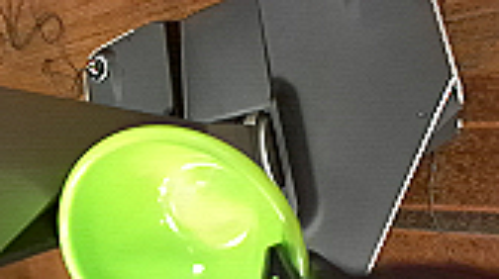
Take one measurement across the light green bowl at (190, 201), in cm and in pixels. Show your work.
Actual size ≈ 10.5 cm
Edges: (60, 201), (286, 201)
Size in pixels = 286 - 60 = 226 px
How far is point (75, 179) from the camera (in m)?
0.123
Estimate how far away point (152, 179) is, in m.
0.151
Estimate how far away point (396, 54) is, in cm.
35.5
